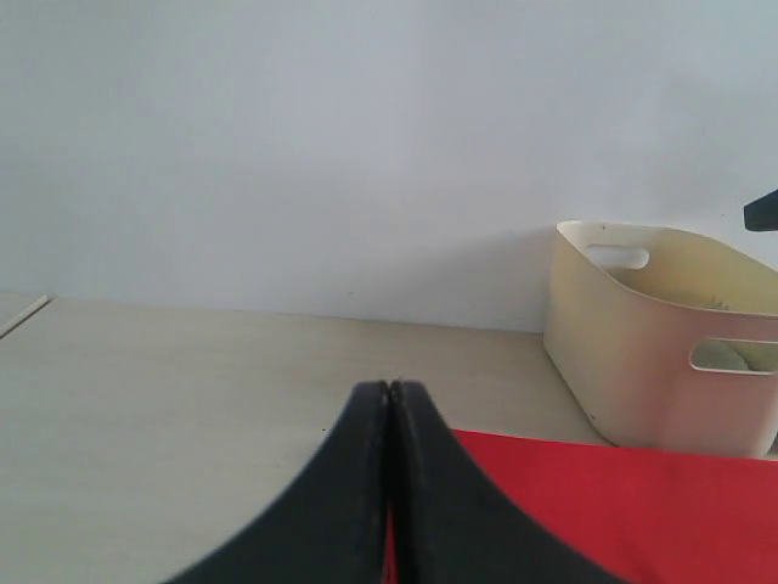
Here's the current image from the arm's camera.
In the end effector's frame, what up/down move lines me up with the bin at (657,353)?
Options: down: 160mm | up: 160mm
down: 160mm
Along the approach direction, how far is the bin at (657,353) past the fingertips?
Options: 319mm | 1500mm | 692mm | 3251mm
319mm
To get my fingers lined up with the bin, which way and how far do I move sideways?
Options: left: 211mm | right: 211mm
right: 211mm
